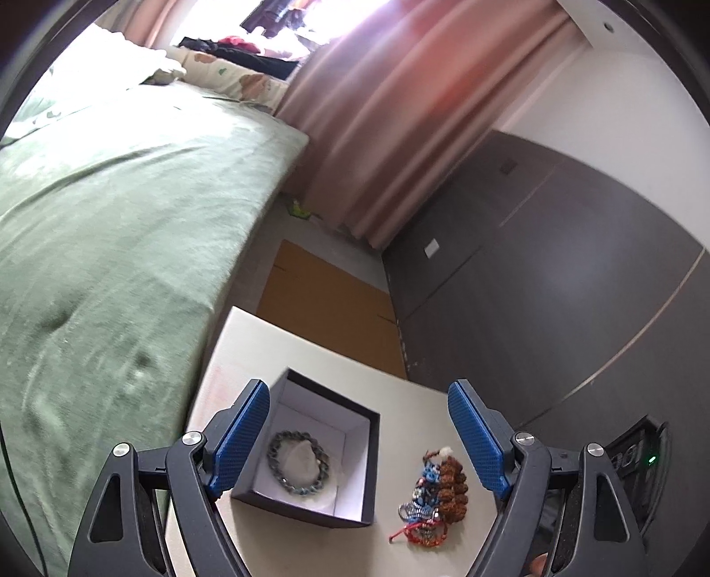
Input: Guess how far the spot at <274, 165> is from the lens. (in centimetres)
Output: 69.6
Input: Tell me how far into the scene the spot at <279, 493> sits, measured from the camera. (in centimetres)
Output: 18.9
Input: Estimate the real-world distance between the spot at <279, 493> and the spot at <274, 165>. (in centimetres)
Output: 78.8
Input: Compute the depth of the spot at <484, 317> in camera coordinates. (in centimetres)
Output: 91.5
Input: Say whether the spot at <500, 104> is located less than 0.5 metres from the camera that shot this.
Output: No.
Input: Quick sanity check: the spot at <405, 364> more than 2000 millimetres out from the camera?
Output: No.
